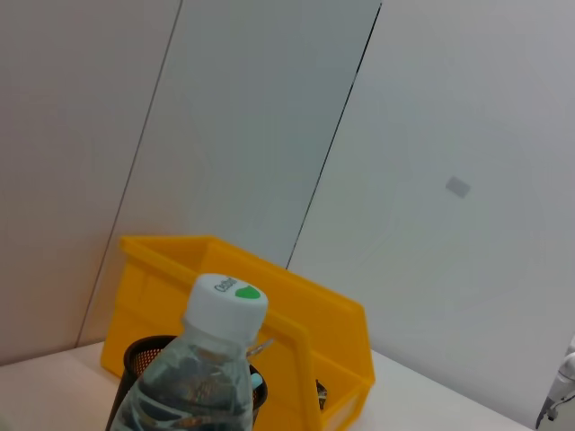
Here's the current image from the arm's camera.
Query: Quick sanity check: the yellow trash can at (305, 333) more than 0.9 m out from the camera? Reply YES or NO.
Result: NO
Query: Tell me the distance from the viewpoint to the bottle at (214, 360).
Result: roughly 22.2 cm
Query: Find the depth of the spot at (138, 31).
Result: roughly 44.0 cm
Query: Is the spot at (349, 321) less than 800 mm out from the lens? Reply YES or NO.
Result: YES
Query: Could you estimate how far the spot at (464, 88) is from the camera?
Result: roughly 78.1 cm
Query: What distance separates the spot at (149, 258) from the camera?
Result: roughly 45.1 cm
